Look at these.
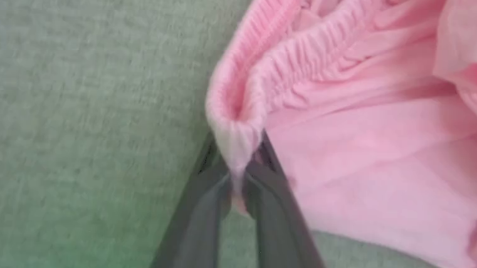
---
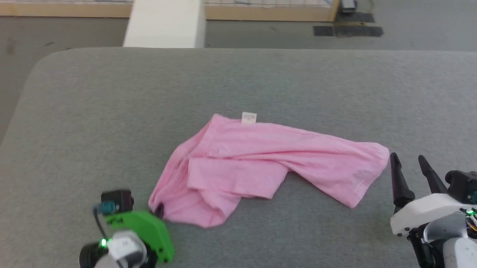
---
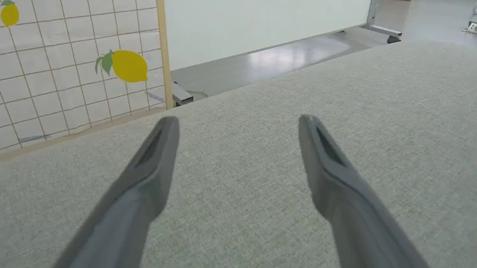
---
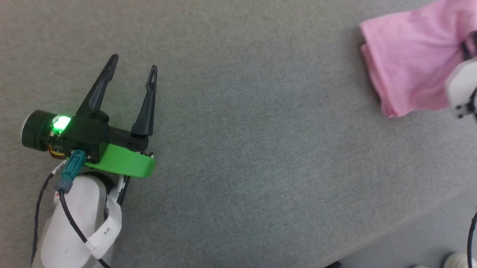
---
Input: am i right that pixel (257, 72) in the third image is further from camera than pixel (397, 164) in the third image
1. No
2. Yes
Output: 2. Yes
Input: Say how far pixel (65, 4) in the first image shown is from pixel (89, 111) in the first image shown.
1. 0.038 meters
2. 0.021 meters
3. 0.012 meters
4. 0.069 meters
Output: 1. 0.038 meters
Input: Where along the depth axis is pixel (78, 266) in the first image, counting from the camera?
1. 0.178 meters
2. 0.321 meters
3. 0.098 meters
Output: 3. 0.098 meters
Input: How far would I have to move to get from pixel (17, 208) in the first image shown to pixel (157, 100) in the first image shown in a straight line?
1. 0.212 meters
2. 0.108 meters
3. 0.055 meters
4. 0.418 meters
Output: 3. 0.055 meters
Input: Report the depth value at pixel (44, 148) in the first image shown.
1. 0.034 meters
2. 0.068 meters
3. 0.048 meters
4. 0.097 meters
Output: 4. 0.097 meters
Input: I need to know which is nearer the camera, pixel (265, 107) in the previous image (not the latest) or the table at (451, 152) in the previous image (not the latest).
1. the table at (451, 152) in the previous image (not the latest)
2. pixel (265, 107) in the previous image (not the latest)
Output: 1. the table at (451, 152) in the previous image (not the latest)
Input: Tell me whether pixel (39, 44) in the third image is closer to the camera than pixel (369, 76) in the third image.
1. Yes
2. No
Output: 2. No
